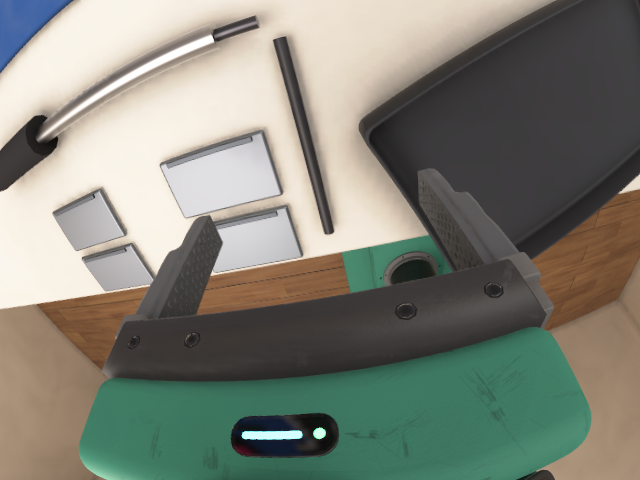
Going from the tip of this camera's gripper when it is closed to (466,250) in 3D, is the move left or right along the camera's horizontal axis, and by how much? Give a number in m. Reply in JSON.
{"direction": "right", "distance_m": 0.054}

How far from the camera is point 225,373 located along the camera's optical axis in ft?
0.181

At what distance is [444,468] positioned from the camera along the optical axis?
3.1 cm

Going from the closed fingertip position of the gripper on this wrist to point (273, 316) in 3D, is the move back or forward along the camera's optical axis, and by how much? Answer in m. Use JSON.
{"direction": "back", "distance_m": 0.086}

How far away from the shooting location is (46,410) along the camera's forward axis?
1268mm

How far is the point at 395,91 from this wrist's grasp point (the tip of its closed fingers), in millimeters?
125

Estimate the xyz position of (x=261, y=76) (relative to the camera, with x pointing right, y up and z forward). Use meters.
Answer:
(-0.043, 0.121, 0.193)

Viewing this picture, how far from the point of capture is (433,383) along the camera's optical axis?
44 millimetres

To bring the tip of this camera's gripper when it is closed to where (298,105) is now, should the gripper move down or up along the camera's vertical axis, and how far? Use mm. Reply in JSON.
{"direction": "up", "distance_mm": 81}

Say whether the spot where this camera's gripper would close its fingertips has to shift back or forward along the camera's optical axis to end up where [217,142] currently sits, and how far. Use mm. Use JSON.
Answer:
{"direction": "forward", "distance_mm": 67}

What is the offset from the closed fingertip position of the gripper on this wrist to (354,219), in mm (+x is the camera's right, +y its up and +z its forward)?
(35, 2, 118)

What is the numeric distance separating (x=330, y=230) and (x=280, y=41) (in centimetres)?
16.3

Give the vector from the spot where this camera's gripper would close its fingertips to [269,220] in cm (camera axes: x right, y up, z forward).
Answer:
(-4.2, 0.1, 10.9)

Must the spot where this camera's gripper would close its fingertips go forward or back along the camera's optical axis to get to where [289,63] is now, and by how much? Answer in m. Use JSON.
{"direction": "forward", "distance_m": 0.028}

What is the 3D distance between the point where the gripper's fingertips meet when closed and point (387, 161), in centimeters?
10.9

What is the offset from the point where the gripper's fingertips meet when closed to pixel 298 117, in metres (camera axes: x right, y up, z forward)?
(-0.013, 0.073, 0.051)

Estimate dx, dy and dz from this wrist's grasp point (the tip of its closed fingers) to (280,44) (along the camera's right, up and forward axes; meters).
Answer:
(-0.024, 0.117, 0.019)

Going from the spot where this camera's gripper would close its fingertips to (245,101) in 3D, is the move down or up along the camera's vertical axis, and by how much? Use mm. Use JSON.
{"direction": "up", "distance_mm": 89}
